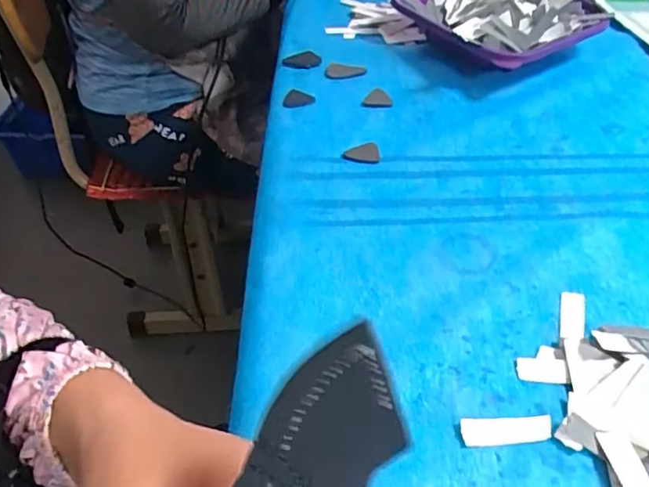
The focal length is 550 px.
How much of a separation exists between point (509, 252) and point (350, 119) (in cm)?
17.4

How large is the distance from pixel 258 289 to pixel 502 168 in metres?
0.21

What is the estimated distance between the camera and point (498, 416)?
288 millimetres

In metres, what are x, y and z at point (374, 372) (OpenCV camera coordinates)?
(0.014, 0.035, 0.151)

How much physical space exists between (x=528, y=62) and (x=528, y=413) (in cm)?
29.6

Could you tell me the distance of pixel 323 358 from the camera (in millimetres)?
155

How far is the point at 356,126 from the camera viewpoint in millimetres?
447

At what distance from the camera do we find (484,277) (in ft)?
1.15

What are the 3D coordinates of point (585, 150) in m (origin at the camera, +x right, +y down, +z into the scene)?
(0.202, -0.072, 0.425)

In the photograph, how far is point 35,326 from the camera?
280mm

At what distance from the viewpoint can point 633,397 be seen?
27.6 cm

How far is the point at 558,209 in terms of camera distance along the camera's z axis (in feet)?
1.26

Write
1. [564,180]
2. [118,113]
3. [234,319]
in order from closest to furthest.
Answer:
[564,180] < [118,113] < [234,319]

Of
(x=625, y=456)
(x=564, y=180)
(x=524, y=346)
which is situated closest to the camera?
(x=625, y=456)

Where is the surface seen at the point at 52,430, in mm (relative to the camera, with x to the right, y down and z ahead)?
(-115, 79, 235)

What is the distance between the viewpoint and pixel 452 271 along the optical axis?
35.4 centimetres

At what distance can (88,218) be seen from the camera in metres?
1.25

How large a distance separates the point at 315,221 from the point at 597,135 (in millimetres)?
238

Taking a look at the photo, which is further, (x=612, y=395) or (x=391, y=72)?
(x=391, y=72)

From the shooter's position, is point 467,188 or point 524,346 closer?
point 524,346

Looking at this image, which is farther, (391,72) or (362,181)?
(391,72)

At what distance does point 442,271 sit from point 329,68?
23.1 cm

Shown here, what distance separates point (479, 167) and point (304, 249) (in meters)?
0.15
